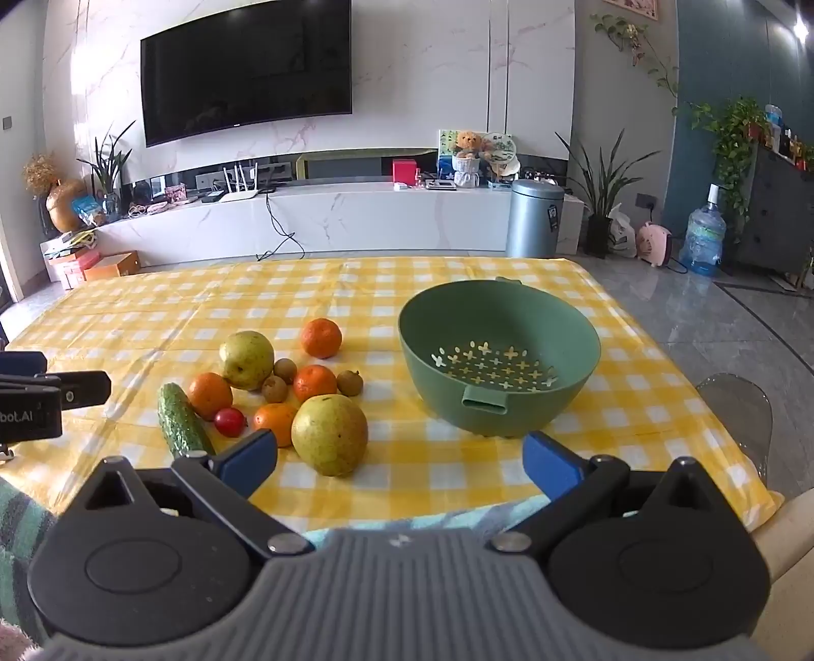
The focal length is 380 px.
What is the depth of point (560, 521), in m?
0.062
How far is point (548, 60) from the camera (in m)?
1.540
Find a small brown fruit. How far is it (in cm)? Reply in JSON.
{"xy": [349, 382], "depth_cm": 38.7}
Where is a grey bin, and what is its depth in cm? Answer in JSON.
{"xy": [535, 210], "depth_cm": 155.3}
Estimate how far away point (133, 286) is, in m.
0.654
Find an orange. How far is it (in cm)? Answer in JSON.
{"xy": [320, 336], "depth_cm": 43.2}
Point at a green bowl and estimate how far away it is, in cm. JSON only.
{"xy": [498, 354], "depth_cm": 45.2}
